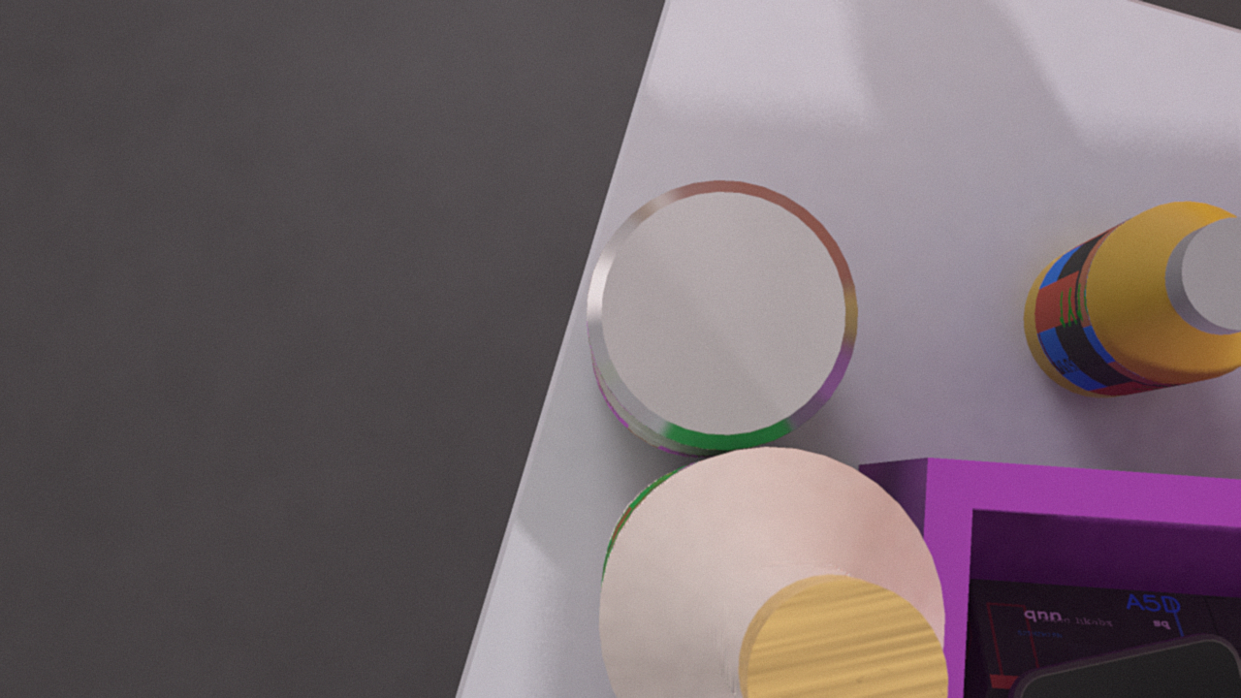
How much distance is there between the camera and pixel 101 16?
119.5 cm

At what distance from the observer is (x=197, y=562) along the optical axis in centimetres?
116.0

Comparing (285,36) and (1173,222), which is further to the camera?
(285,36)

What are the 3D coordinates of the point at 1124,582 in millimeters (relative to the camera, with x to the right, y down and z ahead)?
(167, 77, 540)

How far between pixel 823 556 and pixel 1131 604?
23.7cm

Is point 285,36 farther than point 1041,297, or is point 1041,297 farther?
point 285,36

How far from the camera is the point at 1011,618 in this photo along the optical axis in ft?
1.643

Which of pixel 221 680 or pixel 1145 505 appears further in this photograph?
pixel 221 680

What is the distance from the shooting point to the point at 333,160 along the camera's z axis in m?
1.186

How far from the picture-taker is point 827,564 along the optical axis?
0.970 ft

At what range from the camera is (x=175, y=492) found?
1.165 metres

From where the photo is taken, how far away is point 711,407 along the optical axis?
437 mm

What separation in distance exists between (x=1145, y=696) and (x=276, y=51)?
89.0 centimetres

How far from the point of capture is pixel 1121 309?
0.459 meters

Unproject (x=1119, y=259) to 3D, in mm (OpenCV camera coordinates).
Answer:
(141, -25, 461)

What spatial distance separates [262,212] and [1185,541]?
799mm

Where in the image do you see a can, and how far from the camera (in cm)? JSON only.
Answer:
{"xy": [719, 318], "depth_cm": 43.9}

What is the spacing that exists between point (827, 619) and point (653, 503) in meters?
0.115
